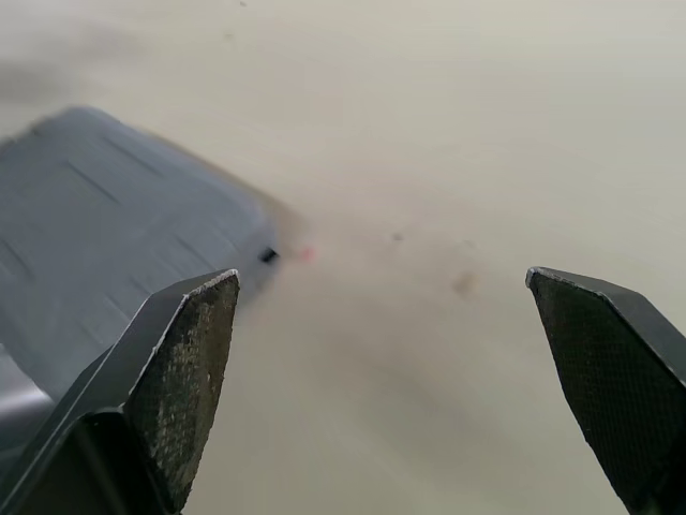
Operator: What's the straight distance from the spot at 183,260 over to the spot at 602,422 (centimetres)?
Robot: 15.8 centimetres
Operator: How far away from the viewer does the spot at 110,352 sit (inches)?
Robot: 2.4 inches
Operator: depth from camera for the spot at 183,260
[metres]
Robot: 0.178 metres
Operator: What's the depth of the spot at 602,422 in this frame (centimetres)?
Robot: 7.2 centimetres
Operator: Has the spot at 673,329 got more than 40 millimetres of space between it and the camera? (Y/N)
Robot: Y
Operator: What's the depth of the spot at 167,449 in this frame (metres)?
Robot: 0.062 metres
